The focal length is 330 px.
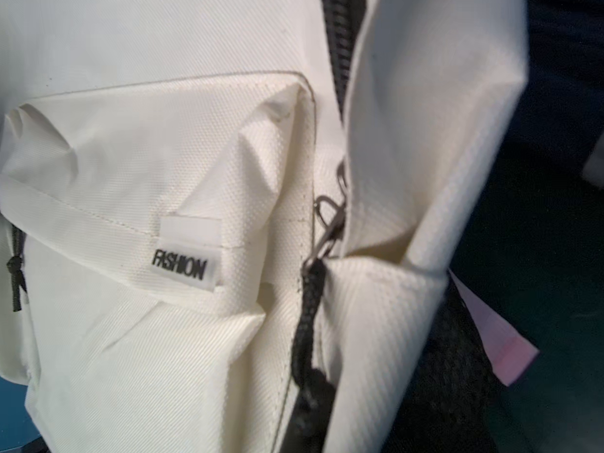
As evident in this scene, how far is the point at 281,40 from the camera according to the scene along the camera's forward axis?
0.284 ft

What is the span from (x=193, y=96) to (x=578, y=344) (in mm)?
207

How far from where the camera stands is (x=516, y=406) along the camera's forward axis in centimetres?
17.4

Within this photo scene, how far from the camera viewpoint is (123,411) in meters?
0.145

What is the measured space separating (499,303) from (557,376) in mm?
42

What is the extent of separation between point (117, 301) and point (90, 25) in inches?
4.11

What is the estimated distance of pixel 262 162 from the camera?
9.2cm

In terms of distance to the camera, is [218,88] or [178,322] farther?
[178,322]

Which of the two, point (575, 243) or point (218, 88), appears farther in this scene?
point (575, 243)

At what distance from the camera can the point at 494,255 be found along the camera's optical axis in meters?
0.195

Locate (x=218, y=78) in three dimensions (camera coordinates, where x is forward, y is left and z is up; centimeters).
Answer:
(10.1, 2.5, 4.2)

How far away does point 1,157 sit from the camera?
189 mm

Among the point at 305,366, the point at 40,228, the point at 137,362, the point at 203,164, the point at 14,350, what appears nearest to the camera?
the point at 305,366

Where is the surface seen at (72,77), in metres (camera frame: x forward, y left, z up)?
(0.150, 0.102, 0.062)

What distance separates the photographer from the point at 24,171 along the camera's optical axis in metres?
0.179

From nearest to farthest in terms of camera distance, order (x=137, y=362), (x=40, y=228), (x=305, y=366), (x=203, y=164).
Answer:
(x=305, y=366) → (x=203, y=164) → (x=137, y=362) → (x=40, y=228)

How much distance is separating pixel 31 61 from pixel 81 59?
1.84 inches

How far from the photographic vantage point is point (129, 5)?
4.47 inches

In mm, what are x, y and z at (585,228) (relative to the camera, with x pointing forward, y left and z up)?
(164, -149, -1)

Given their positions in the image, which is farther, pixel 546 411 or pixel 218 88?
pixel 546 411

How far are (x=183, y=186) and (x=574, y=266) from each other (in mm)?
194

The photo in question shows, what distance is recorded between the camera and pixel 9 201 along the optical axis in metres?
0.183

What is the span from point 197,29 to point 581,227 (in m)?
0.199
